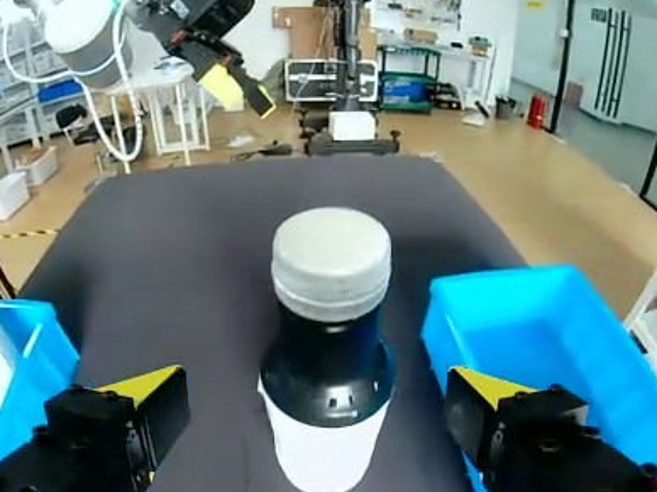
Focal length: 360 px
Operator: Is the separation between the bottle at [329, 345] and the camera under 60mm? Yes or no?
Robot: no
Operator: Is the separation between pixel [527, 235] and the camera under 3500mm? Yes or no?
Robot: yes
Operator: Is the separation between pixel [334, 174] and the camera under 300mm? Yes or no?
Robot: no
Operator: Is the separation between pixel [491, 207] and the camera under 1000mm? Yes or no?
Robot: no
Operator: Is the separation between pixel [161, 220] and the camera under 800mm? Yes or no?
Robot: yes
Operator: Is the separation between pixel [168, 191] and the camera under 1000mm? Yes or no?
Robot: yes
